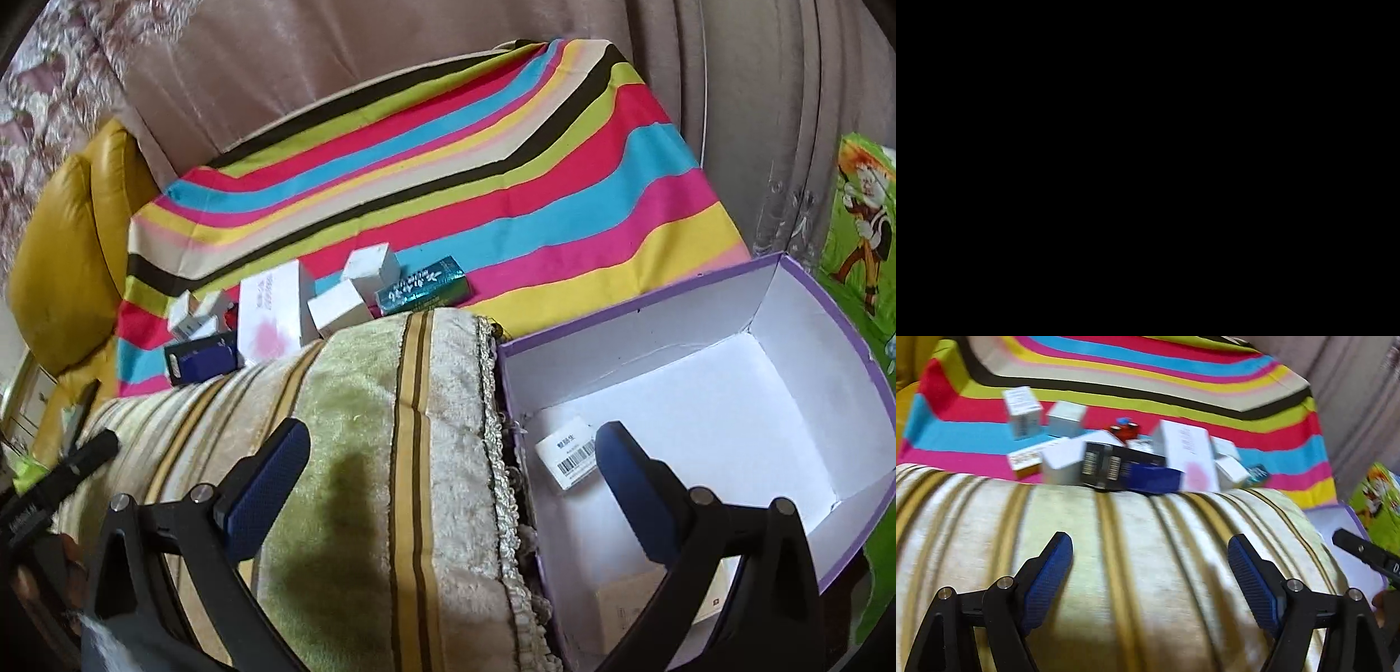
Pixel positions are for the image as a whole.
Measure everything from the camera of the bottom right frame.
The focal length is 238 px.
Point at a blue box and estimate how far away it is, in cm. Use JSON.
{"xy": [1153, 478], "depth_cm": 20.5}
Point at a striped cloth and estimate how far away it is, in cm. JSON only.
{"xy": [1114, 359], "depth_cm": 53.7}
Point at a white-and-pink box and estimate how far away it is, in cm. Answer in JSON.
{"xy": [1188, 455], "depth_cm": 25.9}
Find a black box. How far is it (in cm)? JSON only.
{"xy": [1111, 466], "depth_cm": 19.2}
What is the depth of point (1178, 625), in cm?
9.8
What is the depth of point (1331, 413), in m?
0.773
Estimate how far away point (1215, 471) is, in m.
0.267
